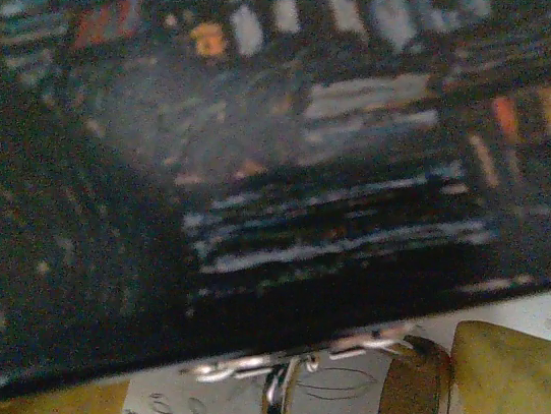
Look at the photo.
Query: Is it more than 20 cm from the camera to the little brass padlock at (410, 402)? Return a boolean.
Result: false
Query: Estimate the distance from the camera to point (363, 410).
Result: about 10.9 cm
Query: farther from camera: point (486, 383) or point (408, 406)?
Result: point (408, 406)
Query: How far back is point (414, 381) relative to point (85, 399), as seen by the camera?
Result: about 2.7 cm
Query: Let me know the depth of point (338, 364).
Result: about 11.1 cm
Query: What's the length of the vector from point (338, 364) to the little brass padlock at (410, 402)?
Result: about 2.1 cm
Query: camera to point (272, 410) distance pls
Result: about 10.4 cm
